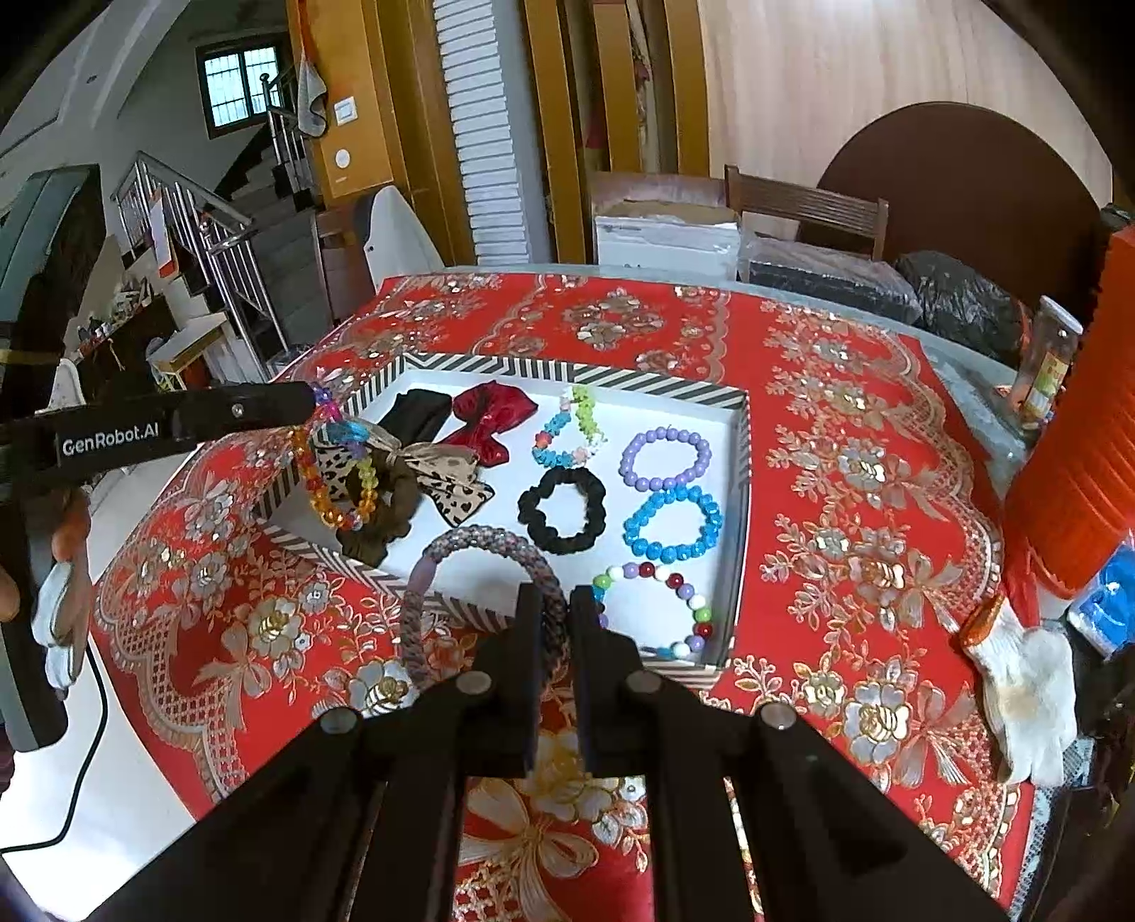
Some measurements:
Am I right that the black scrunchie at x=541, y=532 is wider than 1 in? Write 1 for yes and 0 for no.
1

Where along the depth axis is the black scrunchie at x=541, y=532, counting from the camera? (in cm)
~27.5 cm

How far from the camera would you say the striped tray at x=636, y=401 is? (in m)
~0.356 m

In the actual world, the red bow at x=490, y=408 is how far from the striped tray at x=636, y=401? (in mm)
~122 mm

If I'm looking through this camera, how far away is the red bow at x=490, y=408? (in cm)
~35.4 cm

